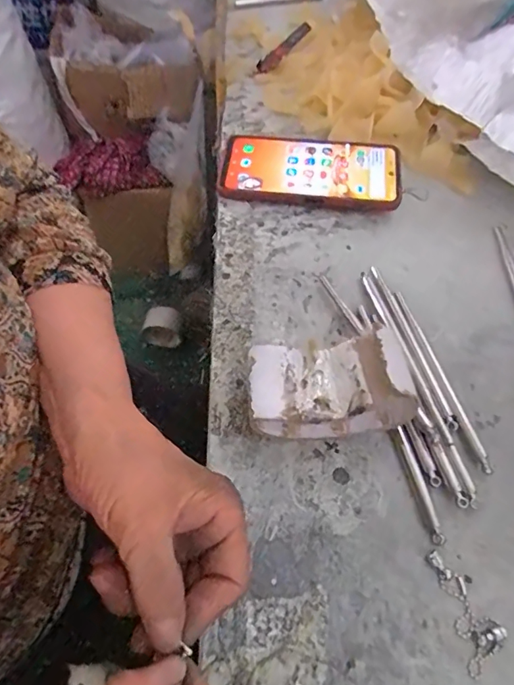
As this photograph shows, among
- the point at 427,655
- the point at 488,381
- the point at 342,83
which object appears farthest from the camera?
the point at 342,83

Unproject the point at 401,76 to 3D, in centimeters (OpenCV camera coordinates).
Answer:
(15.7, -29.0, 50.1)

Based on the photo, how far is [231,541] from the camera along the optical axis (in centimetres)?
22.4

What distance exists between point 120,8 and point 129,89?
17.4cm

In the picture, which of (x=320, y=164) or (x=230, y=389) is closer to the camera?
(x=230, y=389)

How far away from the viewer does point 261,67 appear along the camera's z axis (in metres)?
0.530

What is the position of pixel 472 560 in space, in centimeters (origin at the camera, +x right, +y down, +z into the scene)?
(12.6, 12.7, 27.2)

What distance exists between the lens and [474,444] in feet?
0.993

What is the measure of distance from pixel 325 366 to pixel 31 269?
7.47 inches

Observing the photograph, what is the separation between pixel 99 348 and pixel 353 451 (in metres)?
0.172

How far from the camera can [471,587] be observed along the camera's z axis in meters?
0.264

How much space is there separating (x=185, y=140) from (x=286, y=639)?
0.794 m

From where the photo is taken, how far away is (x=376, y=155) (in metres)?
0.436

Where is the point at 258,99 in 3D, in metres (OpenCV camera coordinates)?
(0.002, -0.274, 0.517)

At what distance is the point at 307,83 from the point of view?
51.1 centimetres

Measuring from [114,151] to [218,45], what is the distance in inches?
14.97

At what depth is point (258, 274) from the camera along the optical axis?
14.86 inches

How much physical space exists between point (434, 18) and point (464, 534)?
22.04 inches

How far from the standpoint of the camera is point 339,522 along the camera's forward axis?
0.908ft

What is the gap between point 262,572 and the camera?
261mm

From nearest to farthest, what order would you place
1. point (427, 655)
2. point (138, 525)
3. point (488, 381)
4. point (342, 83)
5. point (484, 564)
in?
point (138, 525) → point (427, 655) → point (484, 564) → point (488, 381) → point (342, 83)

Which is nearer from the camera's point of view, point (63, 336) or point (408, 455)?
point (63, 336)

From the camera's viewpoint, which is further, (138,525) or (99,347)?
(99,347)
